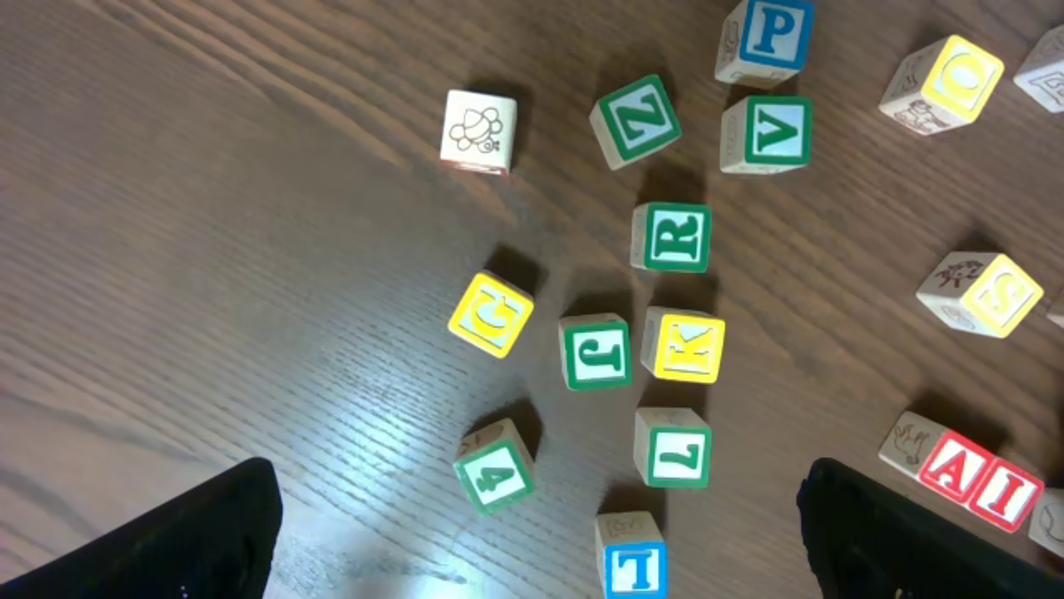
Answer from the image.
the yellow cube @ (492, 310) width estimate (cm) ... 3
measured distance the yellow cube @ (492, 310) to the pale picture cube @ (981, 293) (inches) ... 9
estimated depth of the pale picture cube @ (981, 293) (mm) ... 250
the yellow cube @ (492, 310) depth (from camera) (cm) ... 25
